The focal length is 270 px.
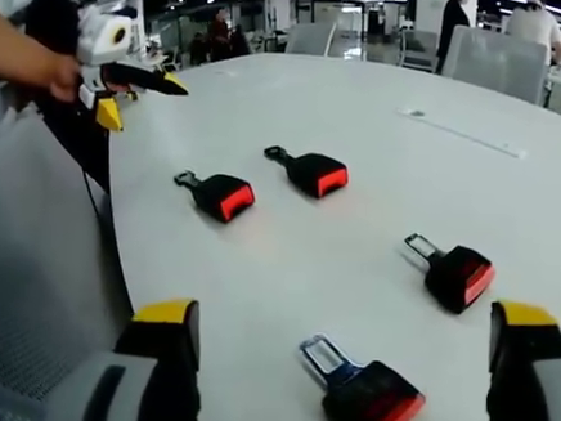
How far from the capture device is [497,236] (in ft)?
0.74

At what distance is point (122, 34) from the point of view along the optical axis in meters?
0.27

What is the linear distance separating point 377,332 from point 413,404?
71 millimetres

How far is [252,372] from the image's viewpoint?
169mm

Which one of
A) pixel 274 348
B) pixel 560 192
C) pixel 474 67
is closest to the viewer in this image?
pixel 274 348

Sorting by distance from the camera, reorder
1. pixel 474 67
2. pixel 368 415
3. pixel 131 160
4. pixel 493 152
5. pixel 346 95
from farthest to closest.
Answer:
pixel 474 67 → pixel 346 95 → pixel 131 160 → pixel 493 152 → pixel 368 415

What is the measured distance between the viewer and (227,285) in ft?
0.77

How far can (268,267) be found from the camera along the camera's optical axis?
24.5cm

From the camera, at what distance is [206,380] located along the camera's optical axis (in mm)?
166

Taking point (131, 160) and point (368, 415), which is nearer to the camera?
point (368, 415)

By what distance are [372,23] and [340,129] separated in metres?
6.32

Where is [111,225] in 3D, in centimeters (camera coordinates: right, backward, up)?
(-24.3, -33.3, -2.7)

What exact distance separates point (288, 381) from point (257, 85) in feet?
2.81

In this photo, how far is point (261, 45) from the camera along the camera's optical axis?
4825 mm

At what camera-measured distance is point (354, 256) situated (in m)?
0.24

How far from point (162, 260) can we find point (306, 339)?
0.17m

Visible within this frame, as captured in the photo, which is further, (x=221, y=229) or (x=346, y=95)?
(x=346, y=95)

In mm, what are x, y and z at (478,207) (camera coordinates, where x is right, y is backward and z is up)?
(233, -263, -2)

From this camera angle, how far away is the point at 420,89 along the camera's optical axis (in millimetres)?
697

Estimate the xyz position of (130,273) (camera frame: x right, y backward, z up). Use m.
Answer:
(-0.162, -0.254, -0.069)

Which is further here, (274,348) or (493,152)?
(493,152)

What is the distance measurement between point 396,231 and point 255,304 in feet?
0.51
